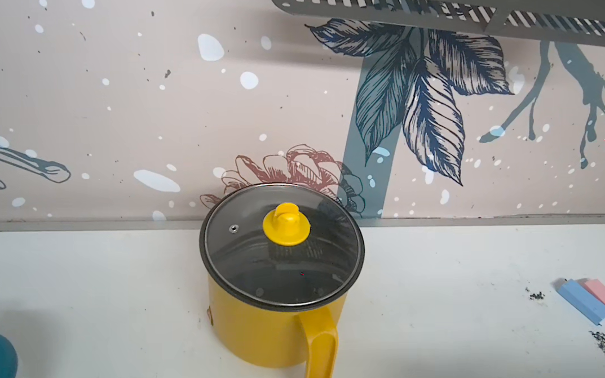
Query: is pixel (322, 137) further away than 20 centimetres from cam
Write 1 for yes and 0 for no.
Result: 1
